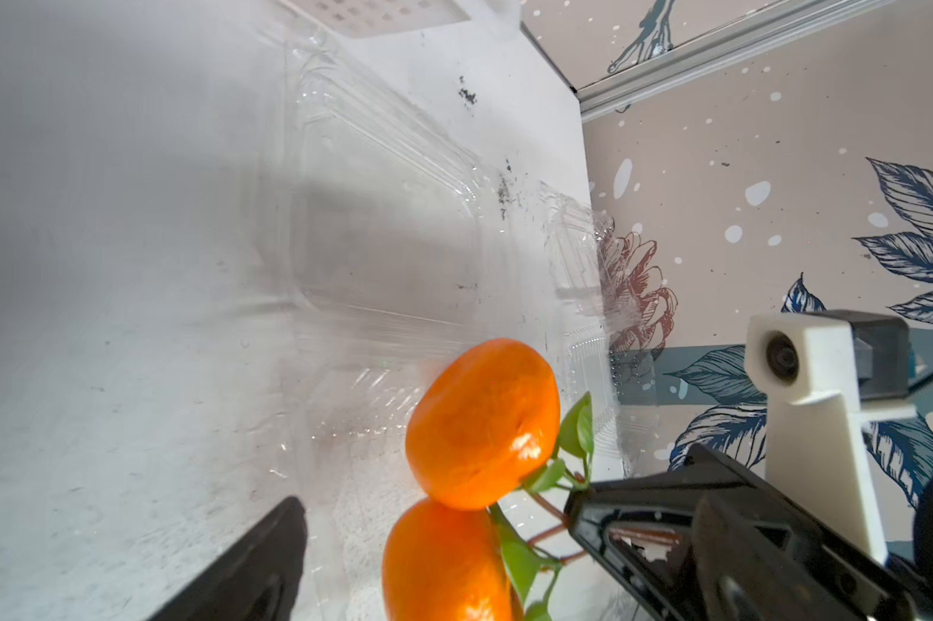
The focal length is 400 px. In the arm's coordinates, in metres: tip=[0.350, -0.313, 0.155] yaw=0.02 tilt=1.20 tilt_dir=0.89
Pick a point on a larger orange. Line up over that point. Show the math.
Larger orange: pixel (482, 433)
Going straight down, the gripper lands at: (211, 480)
Gap right in the image ≈ 0.028 m
Gap up in the image ≈ 0.016 m
Image right, in the arm's axes = (cos(yaw), sin(yaw)) = (cos(0.02), sin(0.02)) = (1.000, 0.020)
Image up, in the arm's axes = (-sin(yaw), cos(yaw)) = (-0.020, 1.000)
Move = gap right * image right + gap up * image up = 0.028 * (1.000, 0.020) + 0.016 * (-0.020, 1.000) = (0.028, 0.017) m
New position = tip + move = (0.350, -0.313) + (0.028, 0.017) = (0.378, -0.296) m
Distance to move = sqrt(0.028^2 + 0.017^2) = 0.033 m
Already lined up (within 0.02 m)? 0.033 >= 0.02, so no
